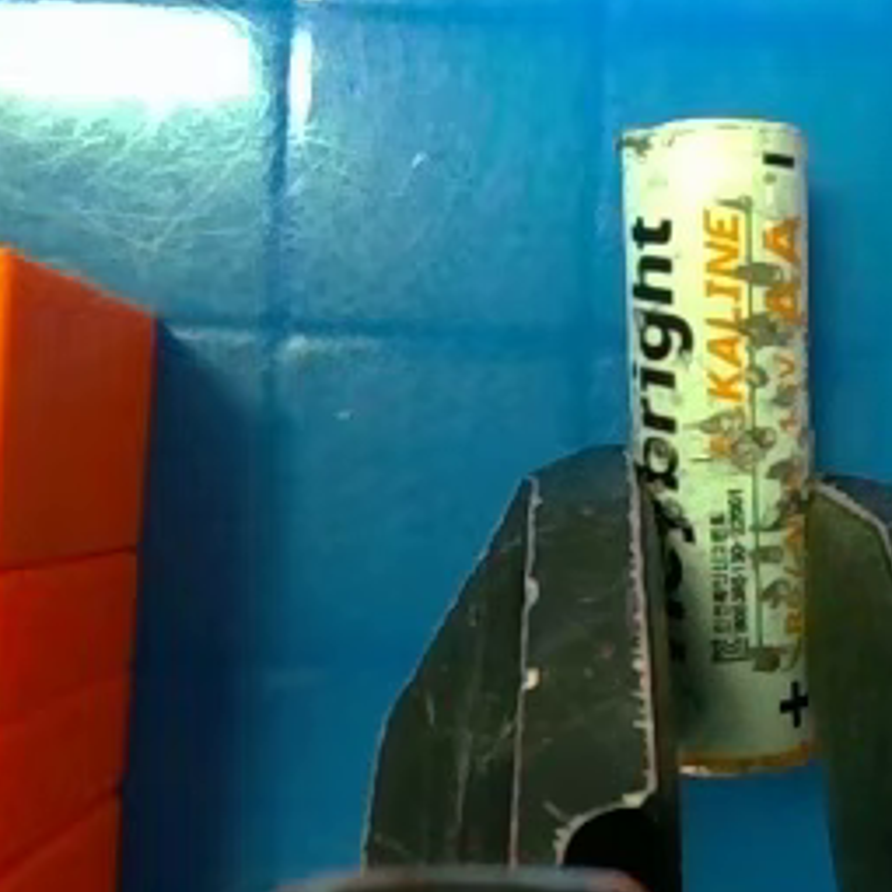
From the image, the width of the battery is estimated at 0.015 m.
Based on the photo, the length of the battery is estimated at 0.051 m.
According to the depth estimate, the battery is 0.105 m from the camera.
